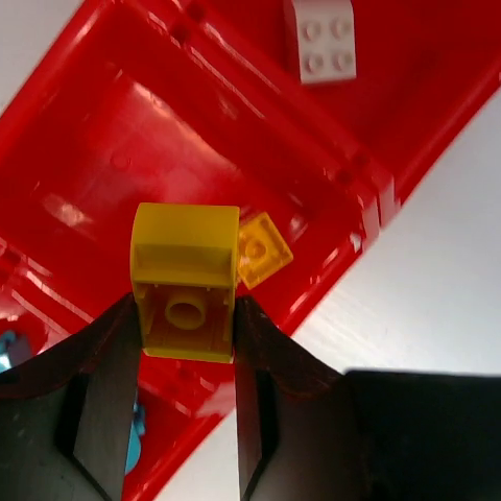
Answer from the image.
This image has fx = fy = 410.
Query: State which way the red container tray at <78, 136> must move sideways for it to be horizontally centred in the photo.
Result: right
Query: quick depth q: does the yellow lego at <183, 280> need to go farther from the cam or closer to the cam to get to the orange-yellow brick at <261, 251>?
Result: farther
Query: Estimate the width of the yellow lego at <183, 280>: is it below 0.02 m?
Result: Nope
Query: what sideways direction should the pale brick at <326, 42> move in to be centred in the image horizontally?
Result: left
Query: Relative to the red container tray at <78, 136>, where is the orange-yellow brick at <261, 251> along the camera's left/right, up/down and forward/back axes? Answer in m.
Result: right by 0.103; down by 0.065; back by 0.001
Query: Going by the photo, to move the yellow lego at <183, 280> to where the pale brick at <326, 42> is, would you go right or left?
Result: right
